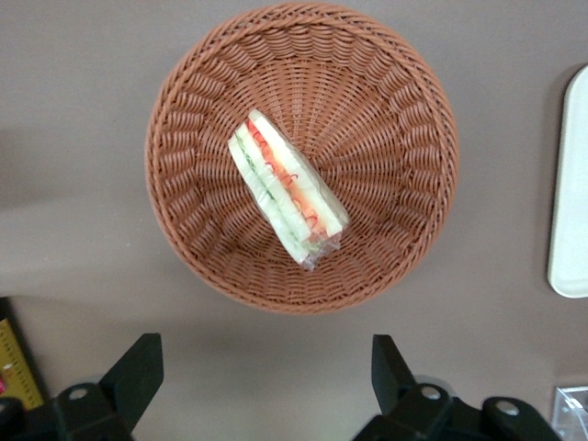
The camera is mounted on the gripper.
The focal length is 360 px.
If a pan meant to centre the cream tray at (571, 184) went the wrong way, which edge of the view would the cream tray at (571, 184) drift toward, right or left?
right
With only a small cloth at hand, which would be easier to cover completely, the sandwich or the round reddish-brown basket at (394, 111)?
the sandwich
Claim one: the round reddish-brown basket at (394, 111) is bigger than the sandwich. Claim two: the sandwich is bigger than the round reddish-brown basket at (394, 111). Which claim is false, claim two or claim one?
claim two
